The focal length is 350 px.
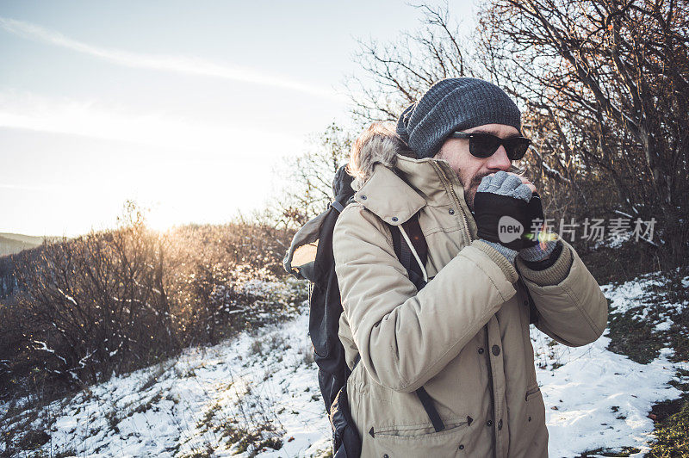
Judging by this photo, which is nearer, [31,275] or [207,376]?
[207,376]

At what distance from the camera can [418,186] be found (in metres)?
1.33

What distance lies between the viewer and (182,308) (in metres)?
11.9

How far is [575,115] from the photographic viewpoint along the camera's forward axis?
7.91 meters

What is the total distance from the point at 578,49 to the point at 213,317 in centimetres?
1244

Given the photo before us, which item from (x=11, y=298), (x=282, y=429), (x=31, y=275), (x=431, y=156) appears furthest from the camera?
(x=11, y=298)

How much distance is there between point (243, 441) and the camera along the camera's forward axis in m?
4.40

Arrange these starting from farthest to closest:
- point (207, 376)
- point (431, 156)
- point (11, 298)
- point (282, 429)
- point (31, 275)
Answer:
point (11, 298) → point (31, 275) → point (207, 376) → point (282, 429) → point (431, 156)

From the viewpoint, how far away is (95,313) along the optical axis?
1040cm

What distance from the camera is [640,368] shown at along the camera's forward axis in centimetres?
347

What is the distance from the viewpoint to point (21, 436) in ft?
21.0

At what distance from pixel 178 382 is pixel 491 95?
849cm

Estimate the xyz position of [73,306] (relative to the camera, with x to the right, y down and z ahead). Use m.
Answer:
(-7.89, 2.27, 10.18)

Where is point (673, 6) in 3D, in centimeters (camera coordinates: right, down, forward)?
(515, -349, 548)

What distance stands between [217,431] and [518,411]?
5.01 m

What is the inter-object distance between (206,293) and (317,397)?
29.2 ft

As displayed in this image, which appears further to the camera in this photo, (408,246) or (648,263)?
(648,263)

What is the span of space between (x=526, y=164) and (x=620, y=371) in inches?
237

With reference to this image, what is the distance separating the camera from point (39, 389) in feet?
31.4

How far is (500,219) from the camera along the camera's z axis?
3.59 ft

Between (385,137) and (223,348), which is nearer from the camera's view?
(385,137)

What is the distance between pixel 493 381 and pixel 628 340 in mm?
4398

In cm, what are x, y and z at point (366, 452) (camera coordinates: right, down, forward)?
(8, 77, 121)
